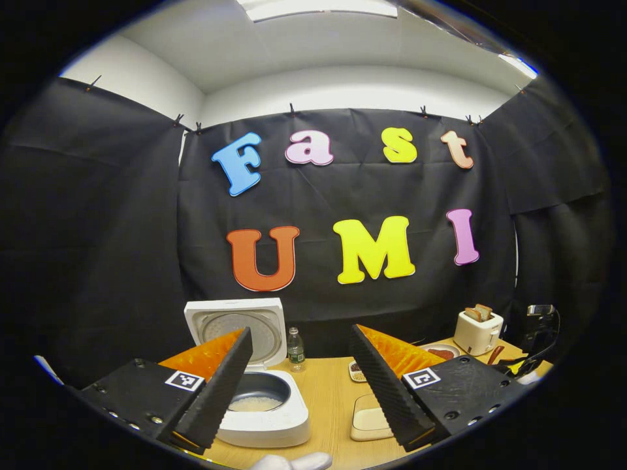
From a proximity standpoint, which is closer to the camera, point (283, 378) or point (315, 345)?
point (283, 378)

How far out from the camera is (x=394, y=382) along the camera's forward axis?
2.69 inches

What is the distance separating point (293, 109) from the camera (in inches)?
37.19

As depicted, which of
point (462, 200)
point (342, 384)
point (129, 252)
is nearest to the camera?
point (342, 384)

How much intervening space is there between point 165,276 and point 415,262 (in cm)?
103.7

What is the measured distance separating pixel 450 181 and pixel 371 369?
3.196 ft

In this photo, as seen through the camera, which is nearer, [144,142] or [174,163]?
[144,142]

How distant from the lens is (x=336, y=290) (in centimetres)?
77.7

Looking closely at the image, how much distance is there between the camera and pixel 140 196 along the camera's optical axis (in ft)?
2.032

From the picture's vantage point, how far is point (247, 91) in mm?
1214

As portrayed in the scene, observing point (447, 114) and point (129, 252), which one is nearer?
point (129, 252)

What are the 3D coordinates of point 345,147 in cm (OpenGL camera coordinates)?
(14.7, 45.0, -86.5)

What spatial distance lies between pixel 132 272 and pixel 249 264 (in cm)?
49.3

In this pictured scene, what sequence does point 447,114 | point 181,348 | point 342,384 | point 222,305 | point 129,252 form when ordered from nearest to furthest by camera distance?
1. point 222,305
2. point 342,384
3. point 129,252
4. point 181,348
5. point 447,114

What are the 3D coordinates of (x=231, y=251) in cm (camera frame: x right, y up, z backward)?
(-34.6, -8.0, -83.1)

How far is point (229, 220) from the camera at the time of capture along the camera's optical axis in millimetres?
850

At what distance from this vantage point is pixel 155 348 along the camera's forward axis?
529 mm

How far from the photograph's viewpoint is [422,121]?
838 millimetres

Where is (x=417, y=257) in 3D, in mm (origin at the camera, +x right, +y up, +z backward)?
(427, -104, -780)

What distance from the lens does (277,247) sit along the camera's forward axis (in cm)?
82.0

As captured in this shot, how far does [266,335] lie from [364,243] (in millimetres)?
544

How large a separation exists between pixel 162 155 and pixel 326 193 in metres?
0.797

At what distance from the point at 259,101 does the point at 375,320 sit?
65.08 inches
